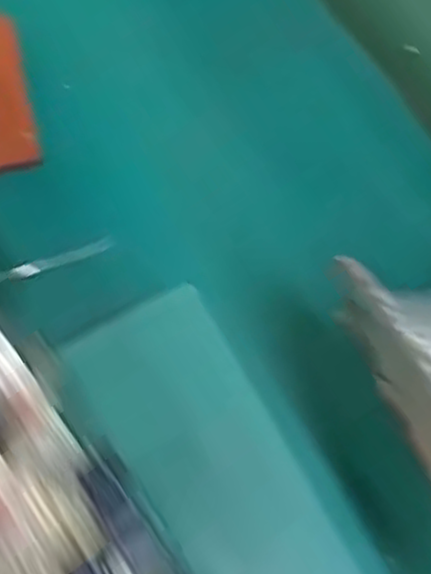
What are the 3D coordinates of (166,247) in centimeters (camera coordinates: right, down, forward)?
(-3.2, -2.7, 46.3)

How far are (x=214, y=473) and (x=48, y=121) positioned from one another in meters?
0.237

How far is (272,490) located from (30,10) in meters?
0.318

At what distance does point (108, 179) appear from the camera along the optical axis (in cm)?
47.0

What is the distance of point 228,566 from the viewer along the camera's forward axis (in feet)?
1.163

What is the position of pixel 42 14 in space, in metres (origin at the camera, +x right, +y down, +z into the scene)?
(-0.114, -0.178, 0.451)

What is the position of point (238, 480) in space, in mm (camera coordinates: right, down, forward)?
(9, 86, 367)

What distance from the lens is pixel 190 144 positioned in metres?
0.481

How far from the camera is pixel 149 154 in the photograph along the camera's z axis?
0.475 m

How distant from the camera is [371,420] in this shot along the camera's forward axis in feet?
1.366

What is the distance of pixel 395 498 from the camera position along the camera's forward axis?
0.402 m

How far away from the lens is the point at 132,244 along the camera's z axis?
462mm

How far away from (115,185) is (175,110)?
6.5cm

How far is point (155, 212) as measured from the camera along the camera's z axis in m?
0.469

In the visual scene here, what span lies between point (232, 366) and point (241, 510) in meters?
0.064

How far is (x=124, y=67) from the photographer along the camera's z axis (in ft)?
1.545

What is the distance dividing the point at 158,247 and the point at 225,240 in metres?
0.042
